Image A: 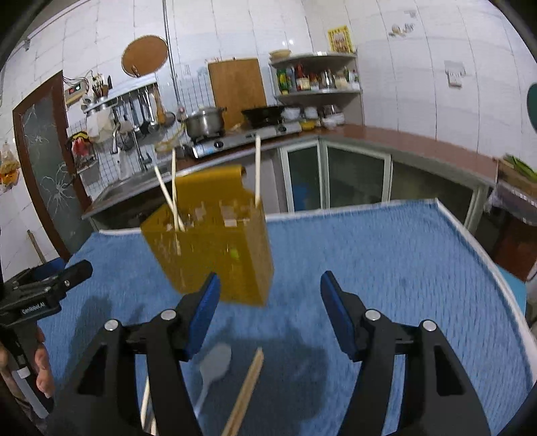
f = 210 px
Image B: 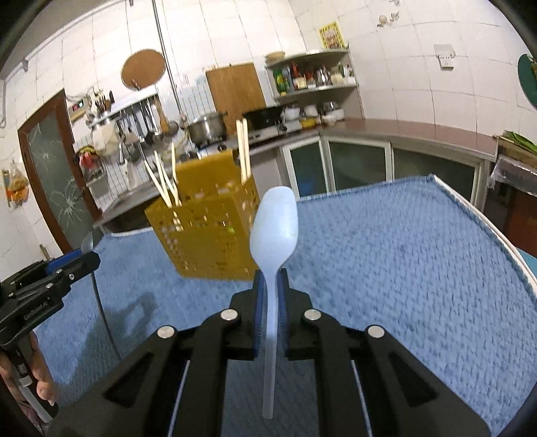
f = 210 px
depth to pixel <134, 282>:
12.9 inches
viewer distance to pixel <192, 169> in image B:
11.5 inches
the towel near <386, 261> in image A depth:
11.3 inches
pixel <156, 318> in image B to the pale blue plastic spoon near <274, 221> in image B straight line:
9.6 inches
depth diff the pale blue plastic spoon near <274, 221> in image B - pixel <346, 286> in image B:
-3.7 inches
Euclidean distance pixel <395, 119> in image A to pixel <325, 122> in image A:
22.3 inches
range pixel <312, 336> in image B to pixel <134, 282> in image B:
15.3 inches
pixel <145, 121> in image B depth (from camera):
46.6 inches
